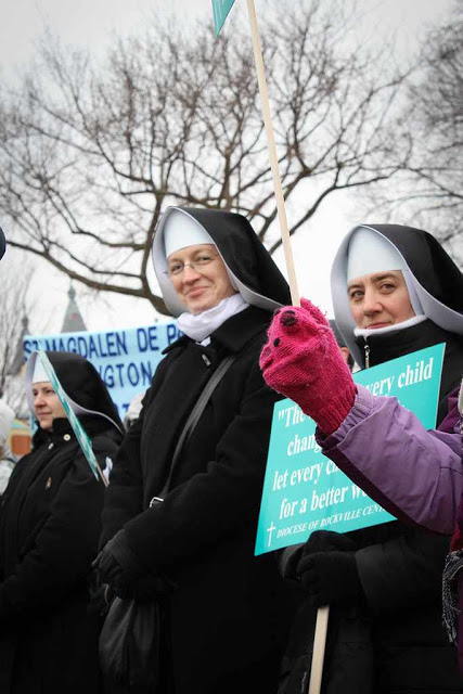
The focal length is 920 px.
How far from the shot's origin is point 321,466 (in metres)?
2.80

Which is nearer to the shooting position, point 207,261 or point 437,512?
point 437,512

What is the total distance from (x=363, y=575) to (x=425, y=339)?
796mm

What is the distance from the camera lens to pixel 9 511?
15.2 feet

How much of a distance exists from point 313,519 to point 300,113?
9.21m

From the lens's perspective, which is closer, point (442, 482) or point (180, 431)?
point (442, 482)

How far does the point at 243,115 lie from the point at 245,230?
316 inches

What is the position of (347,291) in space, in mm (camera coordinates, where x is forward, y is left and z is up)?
(3445, -434, 209)

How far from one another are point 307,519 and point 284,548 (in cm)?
25

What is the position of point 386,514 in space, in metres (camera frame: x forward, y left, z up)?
(2.55, -0.43, -0.46)

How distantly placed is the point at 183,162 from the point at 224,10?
380 inches

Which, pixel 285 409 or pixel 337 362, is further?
pixel 285 409

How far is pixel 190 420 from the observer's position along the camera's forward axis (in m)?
3.40

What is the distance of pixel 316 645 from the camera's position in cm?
253

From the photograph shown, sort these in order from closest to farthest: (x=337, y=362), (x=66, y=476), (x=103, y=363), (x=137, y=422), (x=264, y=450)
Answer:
(x=337, y=362)
(x=264, y=450)
(x=137, y=422)
(x=66, y=476)
(x=103, y=363)

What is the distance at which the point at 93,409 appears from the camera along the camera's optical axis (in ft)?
16.1

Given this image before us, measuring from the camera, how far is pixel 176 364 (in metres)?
3.66

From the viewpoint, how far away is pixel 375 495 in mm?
1840

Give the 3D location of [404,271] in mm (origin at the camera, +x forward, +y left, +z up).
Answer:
(3133, -591, 257)

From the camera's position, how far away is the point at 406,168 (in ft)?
35.2

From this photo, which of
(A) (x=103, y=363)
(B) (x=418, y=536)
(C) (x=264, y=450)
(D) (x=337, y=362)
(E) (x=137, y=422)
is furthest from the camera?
(A) (x=103, y=363)

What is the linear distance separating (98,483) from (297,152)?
308 inches

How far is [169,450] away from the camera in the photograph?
3.37 metres
